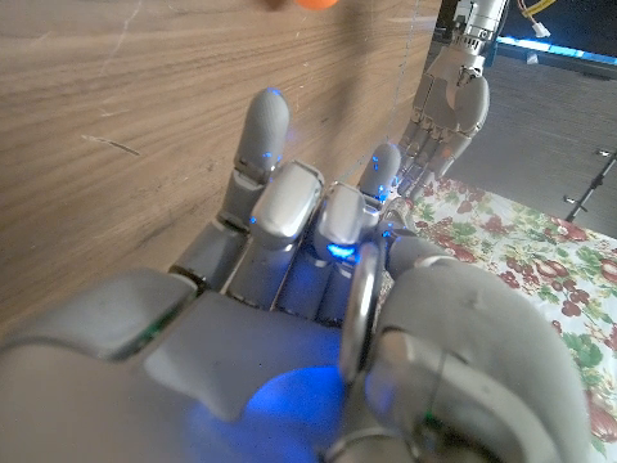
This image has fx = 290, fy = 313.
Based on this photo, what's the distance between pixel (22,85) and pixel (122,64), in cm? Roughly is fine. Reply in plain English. The estimated distance from pixel (122,64) to pixel (22,85) is 5 centimeters.
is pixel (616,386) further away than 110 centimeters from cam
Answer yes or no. no
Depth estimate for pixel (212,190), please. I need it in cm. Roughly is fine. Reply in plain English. From the lens, pixel (212,190) is about 30 centimeters away.
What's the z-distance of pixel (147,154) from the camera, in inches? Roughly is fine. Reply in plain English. Looking through the camera, pixel (147,154) is about 9 inches away.
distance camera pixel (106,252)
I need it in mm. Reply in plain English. Pixel (106,252) lies at roughly 233 millimeters from the camera.
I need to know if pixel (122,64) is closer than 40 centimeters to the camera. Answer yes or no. yes
